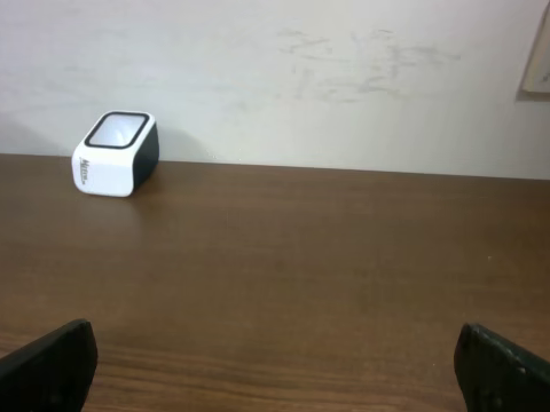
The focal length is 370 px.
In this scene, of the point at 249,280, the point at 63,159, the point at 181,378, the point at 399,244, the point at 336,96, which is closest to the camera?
the point at 181,378

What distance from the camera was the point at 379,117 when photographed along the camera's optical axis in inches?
23.07

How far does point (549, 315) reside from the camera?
0.343 metres

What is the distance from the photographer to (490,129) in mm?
582

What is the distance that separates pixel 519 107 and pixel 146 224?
0.570m

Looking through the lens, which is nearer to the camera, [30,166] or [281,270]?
[281,270]

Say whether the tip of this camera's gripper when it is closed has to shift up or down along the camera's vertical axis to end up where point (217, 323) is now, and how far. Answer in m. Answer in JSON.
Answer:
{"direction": "down", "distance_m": 0.069}

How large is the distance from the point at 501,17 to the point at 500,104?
4.86 inches

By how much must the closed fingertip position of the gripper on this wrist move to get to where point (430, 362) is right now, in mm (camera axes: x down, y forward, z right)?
(90, 200, 124)

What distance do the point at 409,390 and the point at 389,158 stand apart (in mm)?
417

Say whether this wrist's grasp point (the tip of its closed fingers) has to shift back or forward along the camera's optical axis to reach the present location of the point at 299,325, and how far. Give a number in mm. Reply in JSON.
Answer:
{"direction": "forward", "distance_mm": 231}

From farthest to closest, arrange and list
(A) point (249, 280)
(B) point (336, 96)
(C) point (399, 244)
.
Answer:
(B) point (336, 96), (C) point (399, 244), (A) point (249, 280)

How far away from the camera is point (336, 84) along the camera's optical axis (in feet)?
1.857

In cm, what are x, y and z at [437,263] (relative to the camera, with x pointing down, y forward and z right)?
(6.4, 40.8, 17.8)

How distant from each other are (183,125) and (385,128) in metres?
0.329

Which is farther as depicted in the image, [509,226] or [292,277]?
[509,226]

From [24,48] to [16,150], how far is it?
185 millimetres

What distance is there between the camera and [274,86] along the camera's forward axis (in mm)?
575

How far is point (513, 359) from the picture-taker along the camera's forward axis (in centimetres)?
7.3

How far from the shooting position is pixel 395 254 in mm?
421

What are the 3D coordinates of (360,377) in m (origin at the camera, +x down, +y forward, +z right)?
(0.130, 0.282, 0.065)

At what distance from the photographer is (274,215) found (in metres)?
0.489

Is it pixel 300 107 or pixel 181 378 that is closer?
pixel 181 378

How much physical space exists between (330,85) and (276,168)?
0.158 meters

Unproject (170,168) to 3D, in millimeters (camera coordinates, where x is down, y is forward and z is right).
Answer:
(-61, 612, -173)

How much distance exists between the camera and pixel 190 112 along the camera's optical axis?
23.76 inches

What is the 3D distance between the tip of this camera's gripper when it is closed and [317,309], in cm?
25.8
